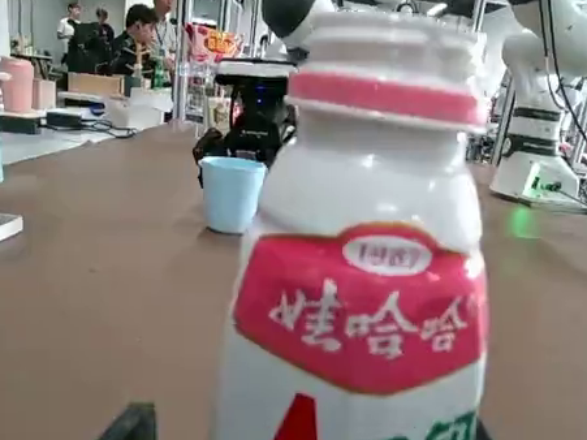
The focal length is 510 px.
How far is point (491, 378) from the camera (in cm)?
37.0
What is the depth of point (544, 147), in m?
1.157
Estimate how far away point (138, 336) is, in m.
0.355
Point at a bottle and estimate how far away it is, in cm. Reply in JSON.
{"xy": [354, 345], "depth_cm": 8.9}
